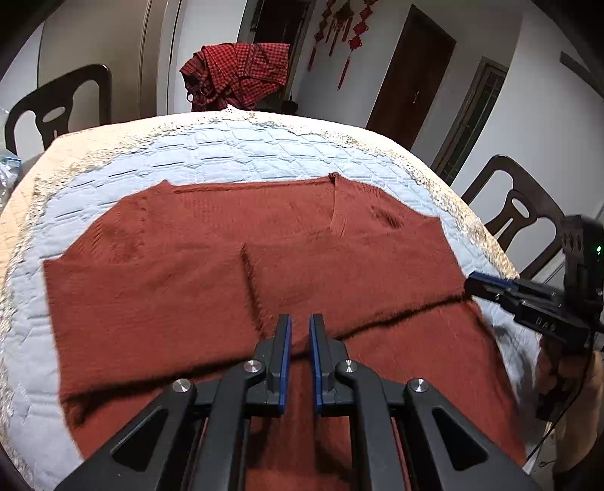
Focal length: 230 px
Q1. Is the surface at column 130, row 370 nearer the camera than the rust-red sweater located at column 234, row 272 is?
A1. Yes.

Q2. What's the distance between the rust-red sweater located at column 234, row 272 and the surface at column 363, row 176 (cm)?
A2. 25.2cm.

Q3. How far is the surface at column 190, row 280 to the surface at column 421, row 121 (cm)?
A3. 321.8cm.

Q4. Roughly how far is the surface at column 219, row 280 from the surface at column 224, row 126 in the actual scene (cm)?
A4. 32.0cm.

